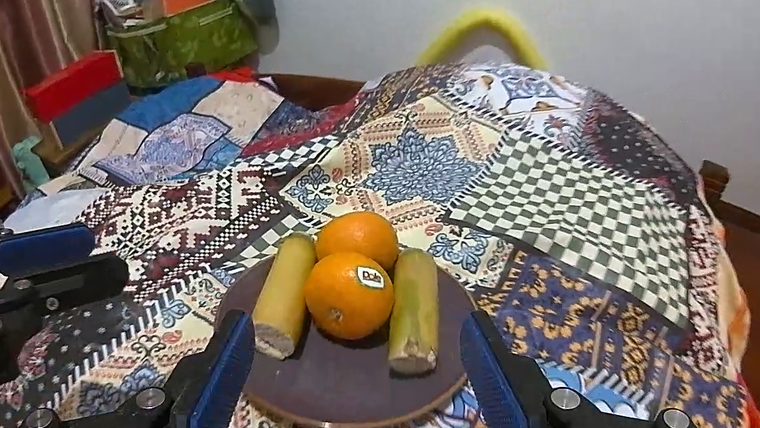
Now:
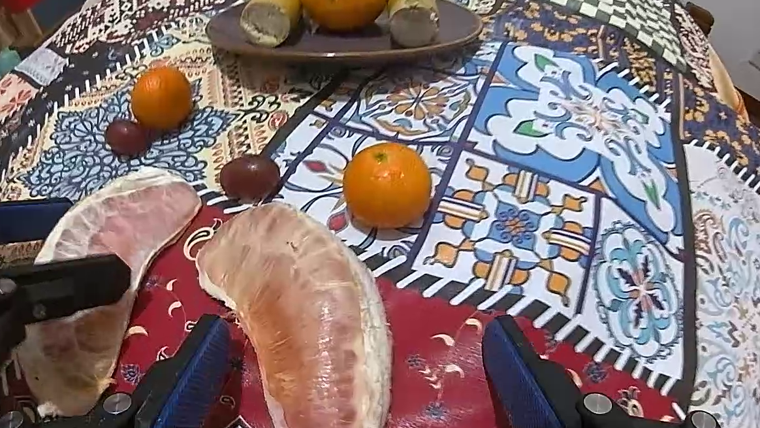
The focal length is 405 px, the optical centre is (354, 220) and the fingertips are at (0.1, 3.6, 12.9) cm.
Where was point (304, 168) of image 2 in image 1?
out of view
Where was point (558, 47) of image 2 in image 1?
[554, 347]
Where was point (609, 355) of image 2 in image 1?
out of view
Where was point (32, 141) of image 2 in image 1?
[60, 402]
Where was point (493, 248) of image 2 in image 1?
out of view
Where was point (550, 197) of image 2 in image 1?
out of view
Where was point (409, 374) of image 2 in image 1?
out of view
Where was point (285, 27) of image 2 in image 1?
[290, 346]
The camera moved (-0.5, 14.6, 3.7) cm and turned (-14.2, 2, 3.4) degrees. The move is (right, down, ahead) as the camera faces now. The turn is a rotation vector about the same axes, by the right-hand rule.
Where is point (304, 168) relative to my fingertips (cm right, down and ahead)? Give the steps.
In image 1: out of view, so can't triangulate
Estimated depth: about 18.2 cm
Right of the camera = (x - centre x) * depth / focal length = (304 - 354) * 18.2 / 405 = -2.2 cm
Down from the camera = (y - centre y) * depth / focal length = (168 - 220) * 18.2 / 405 = -2.3 cm
From the fingertips = (right, down, depth) - fingertips = (-2.2, -2.3, 18.2) - (0.1, 3.6, 12.9) = (-2.3, -5.9, 5.3) cm
Between the fingers? no
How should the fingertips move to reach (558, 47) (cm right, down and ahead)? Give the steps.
In image 1: (554, 347)
Lens distortion: too large to triangulate
Estimated depth: about 25.4 cm
Right of the camera: about 15.2 cm
Down from the camera: about -12.9 cm
From the fingertips = (right, down, depth) - fingertips = (15.2, -12.9, 25.4) - (0.1, 3.6, 12.9) = (15.1, -16.5, 12.5) cm
Between the fingers? no
